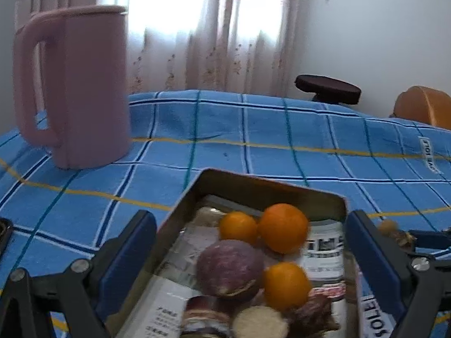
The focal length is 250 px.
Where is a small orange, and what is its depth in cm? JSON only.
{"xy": [282, 223], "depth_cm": 20.4}
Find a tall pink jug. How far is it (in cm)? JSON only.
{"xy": [83, 56], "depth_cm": 24.3}
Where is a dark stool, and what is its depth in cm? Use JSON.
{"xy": [328, 89], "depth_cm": 199.7}
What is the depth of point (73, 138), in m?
0.270
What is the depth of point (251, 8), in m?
1.673
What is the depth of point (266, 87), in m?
2.196
